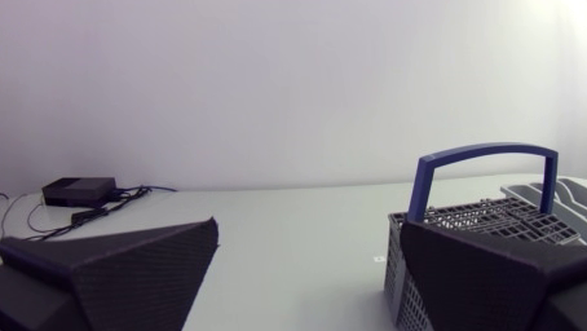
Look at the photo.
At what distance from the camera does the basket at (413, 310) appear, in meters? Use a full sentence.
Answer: Judging by eye, the basket at (413, 310) is 0.264 metres from the camera.
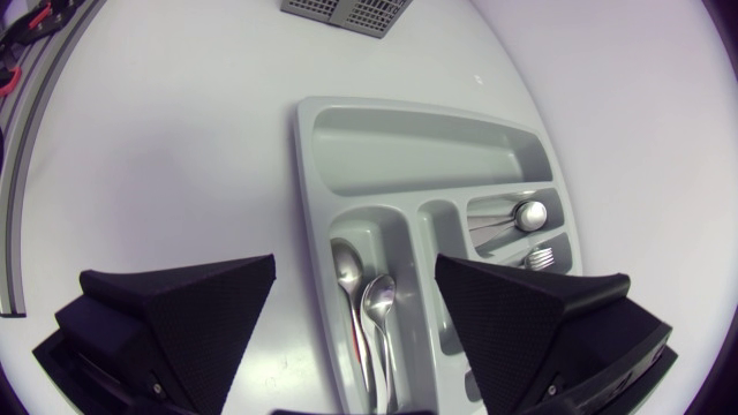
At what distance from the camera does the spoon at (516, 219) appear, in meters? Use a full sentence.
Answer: Judging by eye, the spoon at (516, 219) is 0.306 metres from the camera.
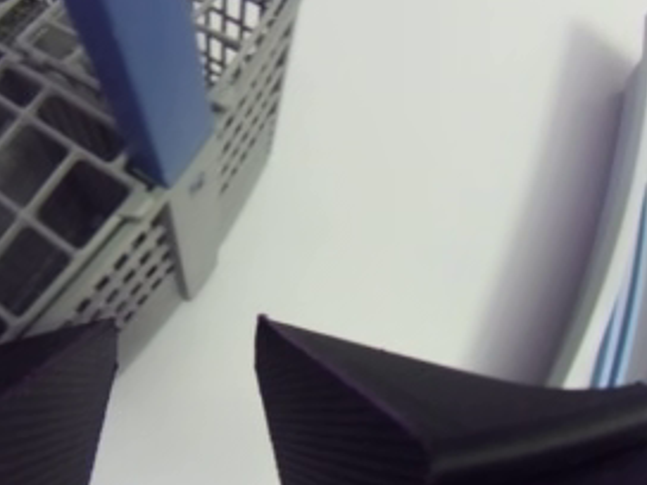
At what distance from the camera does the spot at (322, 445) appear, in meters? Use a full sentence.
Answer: Judging by eye, the spot at (322, 445) is 0.081 metres from the camera.
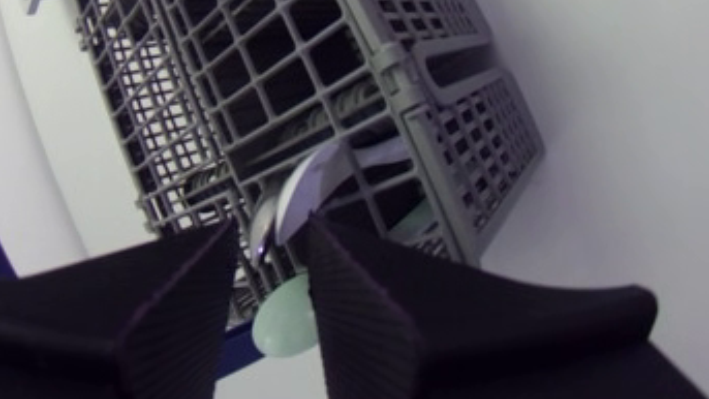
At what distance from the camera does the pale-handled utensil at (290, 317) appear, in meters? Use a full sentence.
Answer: Judging by eye, the pale-handled utensil at (290, 317) is 0.134 metres from the camera.
